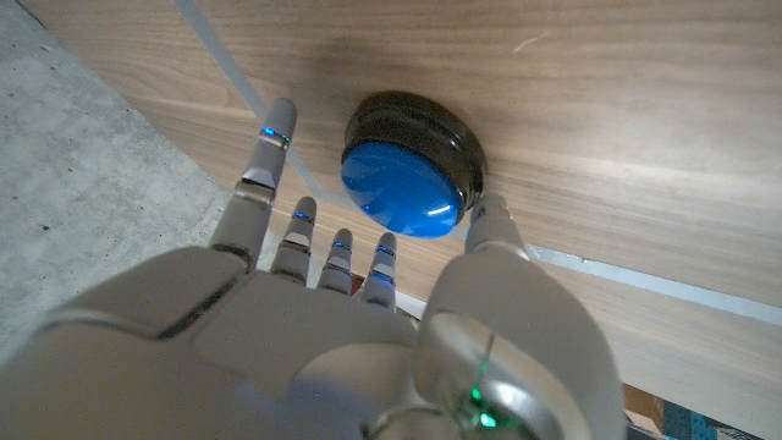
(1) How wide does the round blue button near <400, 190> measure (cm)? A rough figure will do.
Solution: I'd estimate 7 cm.
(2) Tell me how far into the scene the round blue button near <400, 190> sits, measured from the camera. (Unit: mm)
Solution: Depth: 141 mm.
